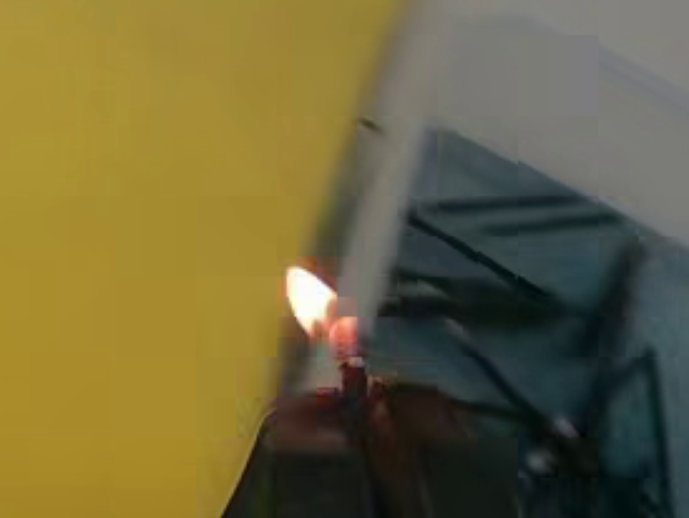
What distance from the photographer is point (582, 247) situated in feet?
0.93

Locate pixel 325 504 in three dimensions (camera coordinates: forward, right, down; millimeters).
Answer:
(70, -1, 18)

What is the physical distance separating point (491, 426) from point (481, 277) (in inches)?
1.68

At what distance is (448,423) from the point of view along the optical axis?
3.16 inches

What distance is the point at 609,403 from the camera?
25.8 cm

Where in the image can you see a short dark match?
(353, 368)

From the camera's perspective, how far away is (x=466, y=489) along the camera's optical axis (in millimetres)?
73

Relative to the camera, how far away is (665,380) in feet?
0.89

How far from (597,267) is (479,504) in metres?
0.22

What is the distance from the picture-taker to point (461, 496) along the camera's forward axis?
7.2 cm

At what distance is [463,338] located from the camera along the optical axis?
25.1 centimetres

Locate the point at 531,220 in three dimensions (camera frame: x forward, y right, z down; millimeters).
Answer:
(281, 53, -10)

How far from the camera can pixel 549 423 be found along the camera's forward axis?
248 millimetres

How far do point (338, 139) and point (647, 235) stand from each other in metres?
0.10
